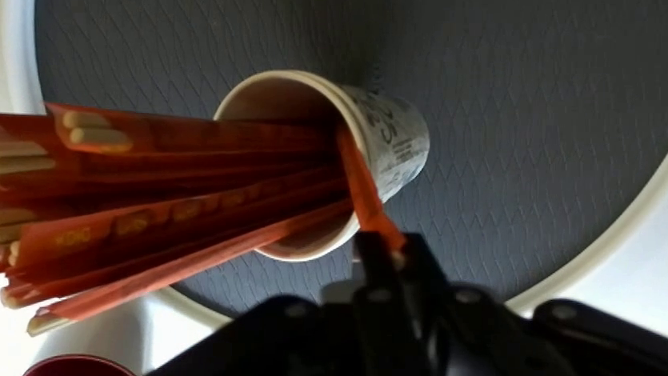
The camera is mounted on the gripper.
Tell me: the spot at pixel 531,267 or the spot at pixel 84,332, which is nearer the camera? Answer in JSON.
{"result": "spot at pixel 84,332"}
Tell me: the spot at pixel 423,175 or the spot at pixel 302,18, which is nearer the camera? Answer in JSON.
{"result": "spot at pixel 302,18"}
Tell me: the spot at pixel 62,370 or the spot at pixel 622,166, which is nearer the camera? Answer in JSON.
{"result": "spot at pixel 62,370"}
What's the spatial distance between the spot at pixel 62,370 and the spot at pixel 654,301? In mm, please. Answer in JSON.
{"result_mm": 473}
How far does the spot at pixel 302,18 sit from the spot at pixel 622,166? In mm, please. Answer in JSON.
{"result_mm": 245}
